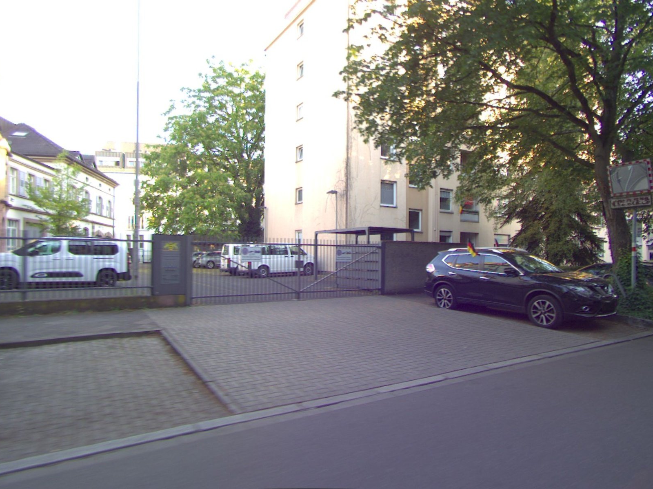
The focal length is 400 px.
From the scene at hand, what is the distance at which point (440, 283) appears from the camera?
11301mm

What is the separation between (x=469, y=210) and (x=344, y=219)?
11016 millimetres

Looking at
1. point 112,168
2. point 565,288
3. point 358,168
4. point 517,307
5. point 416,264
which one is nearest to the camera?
point 565,288

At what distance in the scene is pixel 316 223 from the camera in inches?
999

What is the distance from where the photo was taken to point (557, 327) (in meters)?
8.89

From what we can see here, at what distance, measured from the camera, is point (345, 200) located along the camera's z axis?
23083mm

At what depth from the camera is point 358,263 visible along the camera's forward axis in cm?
1320

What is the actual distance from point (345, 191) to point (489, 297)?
13933mm

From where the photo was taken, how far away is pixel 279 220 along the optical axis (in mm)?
29704

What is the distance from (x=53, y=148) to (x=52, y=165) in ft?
24.3

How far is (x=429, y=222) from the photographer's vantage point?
2701cm

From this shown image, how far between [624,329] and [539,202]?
16087mm

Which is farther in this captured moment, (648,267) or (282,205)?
(282,205)

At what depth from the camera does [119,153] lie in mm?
60409

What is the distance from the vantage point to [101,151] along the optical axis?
196ft

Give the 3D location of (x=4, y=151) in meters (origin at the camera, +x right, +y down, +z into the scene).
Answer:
(-21.68, -6.03, 26.26)

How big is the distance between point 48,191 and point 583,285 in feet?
110

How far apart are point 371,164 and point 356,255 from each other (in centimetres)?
1231

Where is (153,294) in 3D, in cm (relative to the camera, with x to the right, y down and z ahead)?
(-420, 117, 960)

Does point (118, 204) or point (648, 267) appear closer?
point (648, 267)

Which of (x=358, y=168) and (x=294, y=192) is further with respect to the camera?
(x=294, y=192)

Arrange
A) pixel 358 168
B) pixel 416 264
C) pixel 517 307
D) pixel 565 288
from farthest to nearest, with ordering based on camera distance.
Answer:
pixel 358 168 → pixel 416 264 → pixel 517 307 → pixel 565 288

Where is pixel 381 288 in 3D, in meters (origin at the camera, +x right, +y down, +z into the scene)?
(1.86, 1.42, 13.63)
